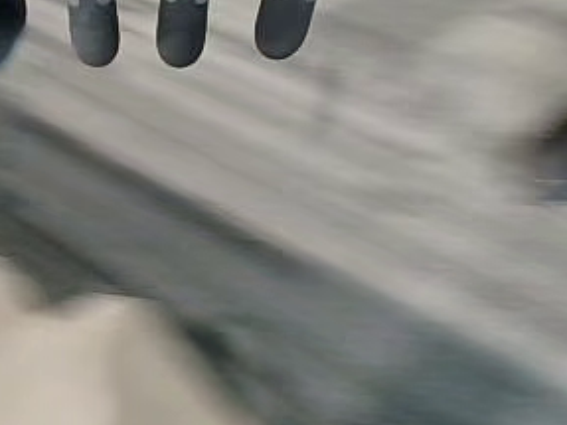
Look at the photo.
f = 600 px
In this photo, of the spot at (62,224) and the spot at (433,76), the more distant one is the spot at (62,224).
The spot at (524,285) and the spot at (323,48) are 10.9 inches apart.
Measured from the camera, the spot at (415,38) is 23.5 inches away.
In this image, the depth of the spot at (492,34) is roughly 22.9 inches.
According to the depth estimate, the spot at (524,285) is 22.2 inches from the camera.
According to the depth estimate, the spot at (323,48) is 24.1 inches from the camera.
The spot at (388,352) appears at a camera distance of 23.1 inches.
